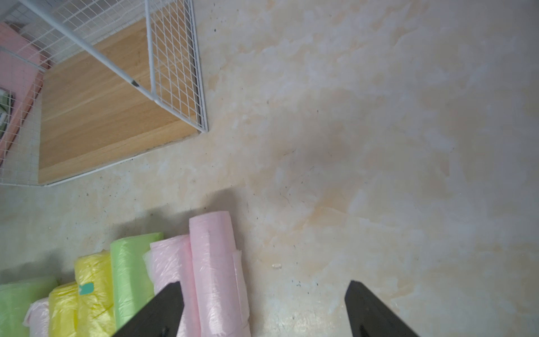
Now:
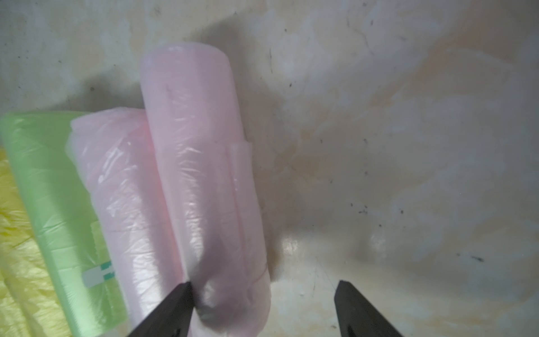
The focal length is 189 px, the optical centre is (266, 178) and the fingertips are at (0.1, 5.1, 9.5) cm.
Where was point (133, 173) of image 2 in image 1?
[180, 269]
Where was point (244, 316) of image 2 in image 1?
out of view
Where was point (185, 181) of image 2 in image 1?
[209, 274]
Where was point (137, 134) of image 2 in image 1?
[184, 248]
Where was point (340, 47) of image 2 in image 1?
[278, 203]
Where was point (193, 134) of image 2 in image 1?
[214, 251]
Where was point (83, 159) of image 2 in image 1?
[155, 262]
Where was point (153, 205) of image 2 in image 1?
[187, 286]
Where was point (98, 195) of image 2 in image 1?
[159, 281]
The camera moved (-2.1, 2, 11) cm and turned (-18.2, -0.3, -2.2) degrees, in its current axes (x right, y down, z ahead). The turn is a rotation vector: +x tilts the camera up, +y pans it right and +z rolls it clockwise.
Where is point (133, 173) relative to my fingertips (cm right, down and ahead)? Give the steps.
In image 1: (180, 269)
Lens distortion: small
With the camera's turn undone = (180, 269) rotated by (18.2, 0.3, 2.2) degrees = (187, 200)
Disparity in x = 187 - 133 = 54 px
Pixels from centre = 187 - 266 = -79 px
Depth = (focal length * move right - pixels from centre * move ahead) / disparity = (189 * (-2.1) - (-79) * 11) / 54 = (-396.9 - (-869)) / 54 = 472.1 / 54 = 8.7 cm
Right of the camera = (x - centre x) * depth / focal length = (133 - 266) * 8.7 / 189 = -6.1 cm
Down from the camera = (y - centre y) * depth / focal length = (173 - 178) * 8.7 / 189 = -0.2 cm
Offset = (right, down, depth) - fingertips = (-6.1, -0.2, 8.7) - (0.1, 5.1, 9.5) = (-6.2, -5.3, -0.8) cm
Between the fingers? no
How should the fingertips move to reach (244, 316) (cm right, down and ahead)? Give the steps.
In image 1: out of view, so can't triangulate
Estimated depth ≈ 9.1 cm
Right of the camera ≈ -1.1 cm
Down from the camera ≈ 6.2 cm
Offset = (right, down, depth) - fingertips = (-1.1, 6.2, 9.1) - (0.1, 5.1, 9.5) = (-1.2, 1.1, -0.4) cm
Between the fingers? yes
